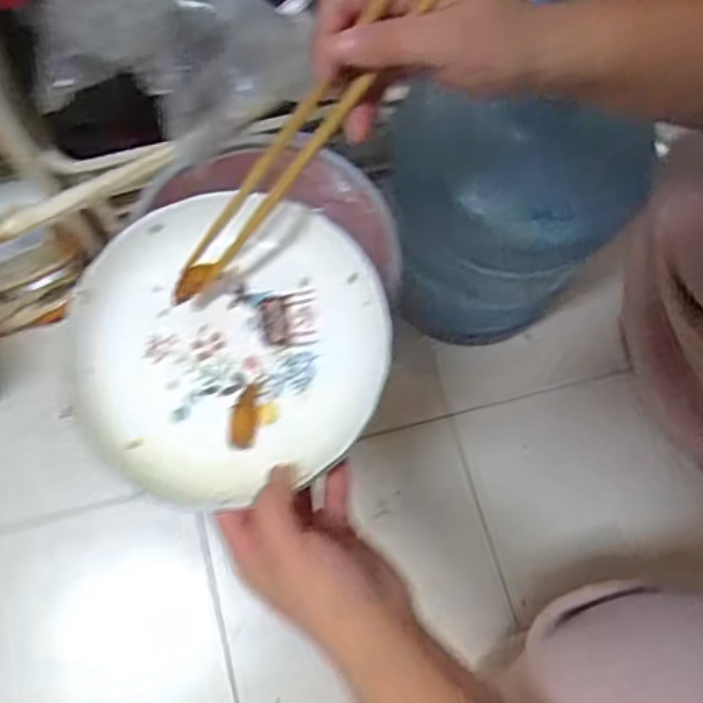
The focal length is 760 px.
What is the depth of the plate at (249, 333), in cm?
44.8
